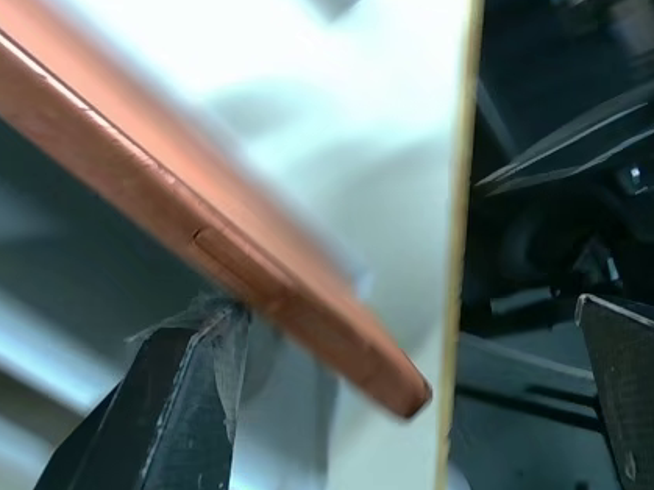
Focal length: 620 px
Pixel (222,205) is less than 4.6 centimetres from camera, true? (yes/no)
No.
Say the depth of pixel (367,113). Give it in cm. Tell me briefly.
The distance between the lens and pixel (367,113) is 26.8 centimetres.
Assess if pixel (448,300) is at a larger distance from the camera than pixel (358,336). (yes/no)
Yes.
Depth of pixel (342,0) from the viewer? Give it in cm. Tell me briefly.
The camera sees pixel (342,0) at a depth of 28.3 centimetres.
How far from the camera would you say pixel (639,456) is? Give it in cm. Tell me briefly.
In this image, the depth of pixel (639,456) is roughly 7.7 centimetres.
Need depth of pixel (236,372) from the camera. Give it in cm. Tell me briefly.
Looking through the camera, pixel (236,372) is about 9.2 centimetres away.
